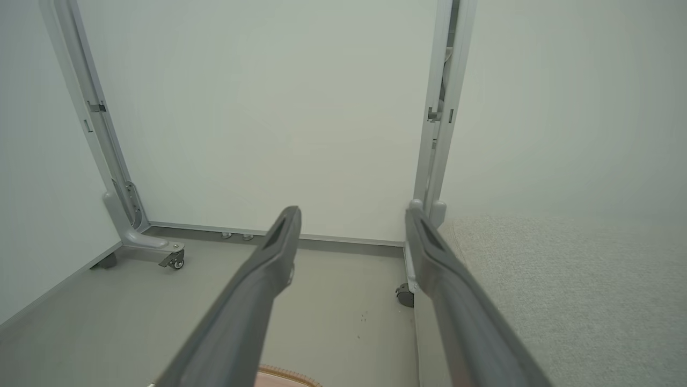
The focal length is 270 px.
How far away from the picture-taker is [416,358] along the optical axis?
1.912 ft

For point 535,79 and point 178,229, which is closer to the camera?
point 535,79

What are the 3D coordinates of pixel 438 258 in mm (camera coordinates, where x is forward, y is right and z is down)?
(83, 30, 20)

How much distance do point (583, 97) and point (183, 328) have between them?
1.135 metres

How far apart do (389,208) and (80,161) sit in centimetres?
88.2

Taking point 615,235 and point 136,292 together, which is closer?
point 615,235

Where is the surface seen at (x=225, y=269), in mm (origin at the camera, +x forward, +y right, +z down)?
(852, -378, 246)

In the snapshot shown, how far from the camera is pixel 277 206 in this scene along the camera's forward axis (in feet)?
2.828

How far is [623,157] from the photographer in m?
0.650

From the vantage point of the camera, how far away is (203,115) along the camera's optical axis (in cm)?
76.6

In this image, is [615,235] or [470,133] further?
[470,133]

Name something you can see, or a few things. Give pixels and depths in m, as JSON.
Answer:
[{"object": "seat", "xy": [563, 290], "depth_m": 0.304}]

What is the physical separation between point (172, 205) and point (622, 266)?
113.0 cm

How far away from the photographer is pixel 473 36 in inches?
23.58

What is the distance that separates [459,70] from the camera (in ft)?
2.076

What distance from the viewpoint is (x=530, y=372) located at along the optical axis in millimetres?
52

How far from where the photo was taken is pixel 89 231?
742 mm

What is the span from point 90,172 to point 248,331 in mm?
963
